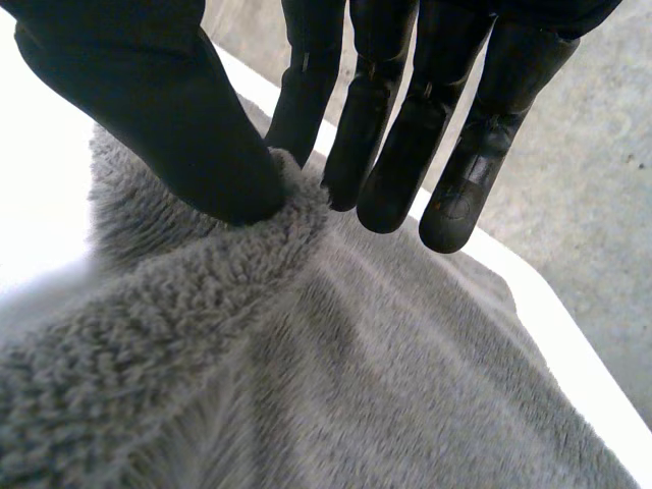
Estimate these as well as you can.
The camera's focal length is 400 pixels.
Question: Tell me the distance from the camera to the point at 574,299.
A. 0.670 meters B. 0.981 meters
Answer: A. 0.670 meters

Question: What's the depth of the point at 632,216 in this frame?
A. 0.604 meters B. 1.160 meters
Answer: A. 0.604 meters

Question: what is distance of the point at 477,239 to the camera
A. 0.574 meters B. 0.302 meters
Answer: A. 0.574 meters

